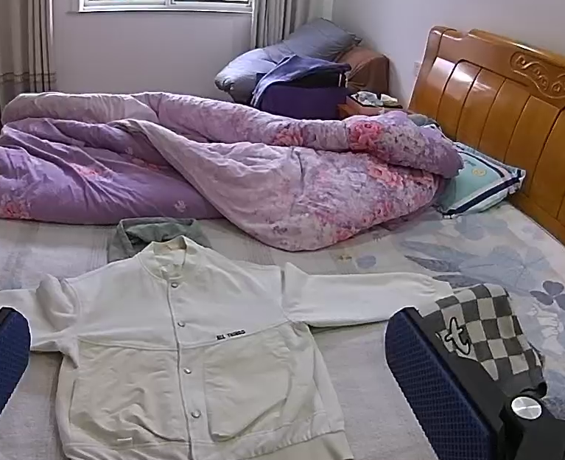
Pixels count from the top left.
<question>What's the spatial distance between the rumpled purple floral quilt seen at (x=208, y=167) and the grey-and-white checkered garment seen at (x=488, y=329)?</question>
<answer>2.9 feet</answer>
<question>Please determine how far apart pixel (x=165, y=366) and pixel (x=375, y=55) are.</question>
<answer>8.4 feet</answer>
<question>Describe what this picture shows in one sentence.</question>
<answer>A bedroom seen from a gripper's camera, with a cream button-front jacket laid flat on a bed, a rumpled quilt behind it and a wooden headboard to the right.</answer>
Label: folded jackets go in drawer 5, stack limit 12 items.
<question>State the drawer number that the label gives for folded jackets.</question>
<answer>Folded jackets go in drawer 5.</answer>
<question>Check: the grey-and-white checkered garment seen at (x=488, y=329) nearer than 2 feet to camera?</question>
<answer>no</answer>
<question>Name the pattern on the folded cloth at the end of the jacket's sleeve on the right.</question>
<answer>Checkered, dark and light squares</answer>
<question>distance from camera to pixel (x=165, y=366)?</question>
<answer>2.7 feet</answer>
